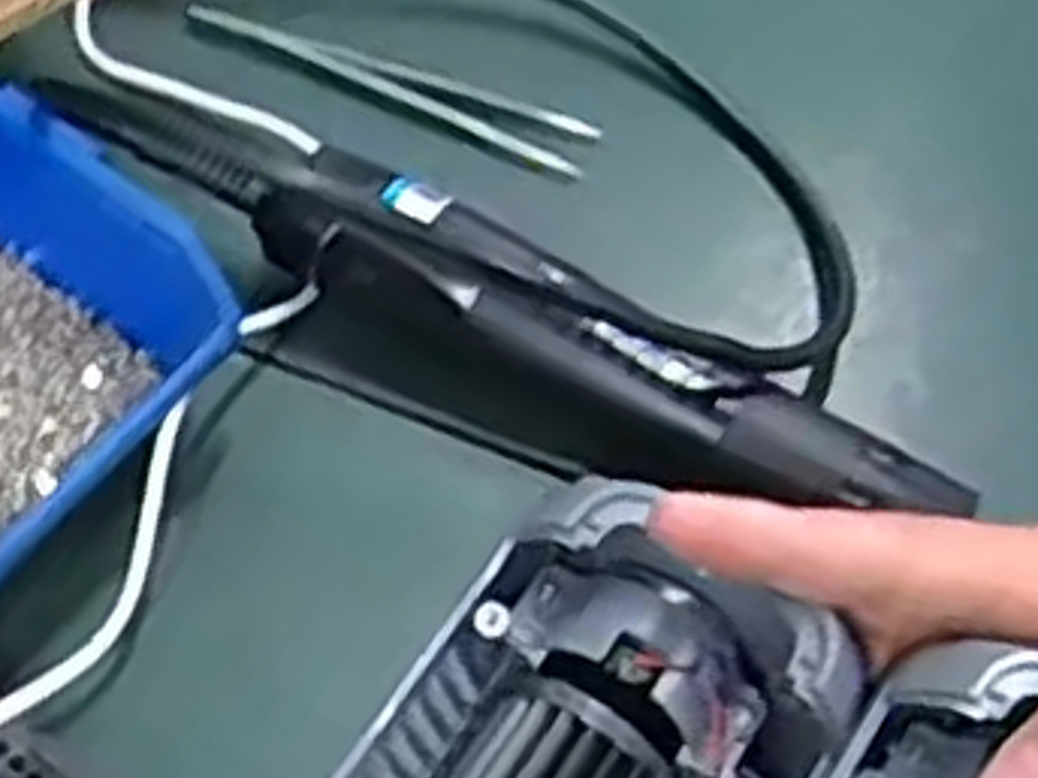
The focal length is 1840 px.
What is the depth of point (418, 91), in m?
0.551
